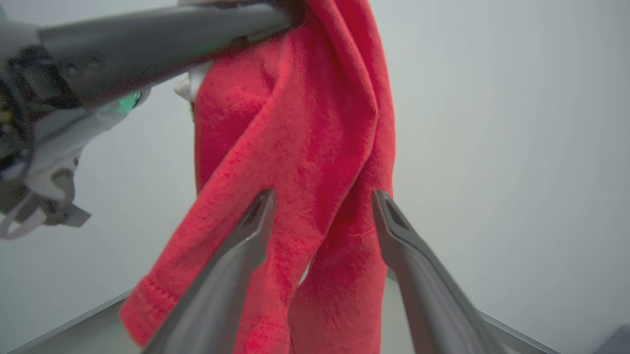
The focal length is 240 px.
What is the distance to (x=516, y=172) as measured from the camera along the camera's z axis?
48.3 cm

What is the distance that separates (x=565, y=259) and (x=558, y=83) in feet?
1.169

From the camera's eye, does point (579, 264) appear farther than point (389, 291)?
No

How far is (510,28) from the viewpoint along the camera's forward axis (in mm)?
411

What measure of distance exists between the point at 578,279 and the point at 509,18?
0.539 meters

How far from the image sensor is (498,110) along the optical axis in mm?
467

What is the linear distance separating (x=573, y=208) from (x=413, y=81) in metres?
0.401

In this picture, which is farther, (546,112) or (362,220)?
(546,112)

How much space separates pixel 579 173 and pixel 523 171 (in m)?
0.084

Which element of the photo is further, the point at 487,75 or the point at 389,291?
the point at 389,291

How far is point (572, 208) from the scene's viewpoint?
0.445 meters

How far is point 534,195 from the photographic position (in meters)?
0.477

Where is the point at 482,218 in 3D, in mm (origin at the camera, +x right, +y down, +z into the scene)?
(383, 99, 548)

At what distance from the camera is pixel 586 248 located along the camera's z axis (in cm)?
45.0

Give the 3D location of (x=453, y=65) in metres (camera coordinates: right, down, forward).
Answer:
(0.279, -0.224, 0.483)

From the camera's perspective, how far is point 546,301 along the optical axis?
51.9 cm

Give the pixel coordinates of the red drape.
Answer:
[305, 123]

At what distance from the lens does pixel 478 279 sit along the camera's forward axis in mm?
594
